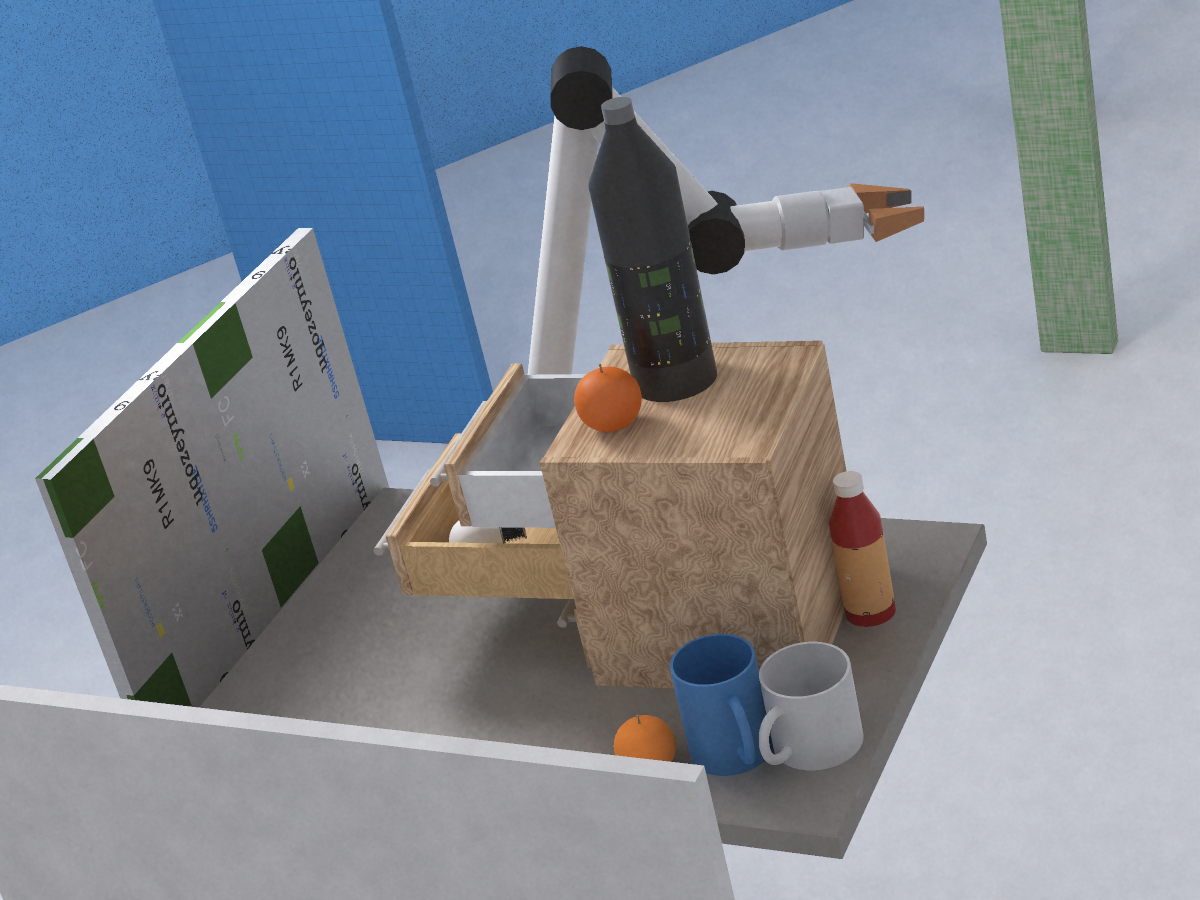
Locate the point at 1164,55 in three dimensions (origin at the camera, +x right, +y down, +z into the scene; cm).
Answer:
(130.5, -91.2, 524.2)

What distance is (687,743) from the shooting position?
2.246 meters

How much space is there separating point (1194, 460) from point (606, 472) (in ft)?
6.077

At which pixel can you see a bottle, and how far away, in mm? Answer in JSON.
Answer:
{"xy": [860, 554], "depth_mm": 2339}

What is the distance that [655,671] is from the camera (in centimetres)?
235.8

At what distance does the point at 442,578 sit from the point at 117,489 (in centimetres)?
35.1

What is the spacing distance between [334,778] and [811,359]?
0.691 m

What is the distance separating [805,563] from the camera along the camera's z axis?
228.2 centimetres

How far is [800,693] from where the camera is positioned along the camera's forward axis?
226.2cm

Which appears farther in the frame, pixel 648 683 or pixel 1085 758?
pixel 1085 758

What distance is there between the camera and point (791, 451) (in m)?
2.237

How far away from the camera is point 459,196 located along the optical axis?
5.370 m

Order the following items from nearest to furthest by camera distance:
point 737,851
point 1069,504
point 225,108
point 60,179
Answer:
1. point 737,851
2. point 1069,504
3. point 225,108
4. point 60,179

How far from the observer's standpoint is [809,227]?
2413mm

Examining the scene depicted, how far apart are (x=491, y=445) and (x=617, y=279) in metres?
0.244

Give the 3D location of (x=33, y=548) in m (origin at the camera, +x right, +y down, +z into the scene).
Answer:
(-1.085, 0.189, 4.343)

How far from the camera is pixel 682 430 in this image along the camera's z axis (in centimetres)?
225.3

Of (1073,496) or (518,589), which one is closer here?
(518,589)
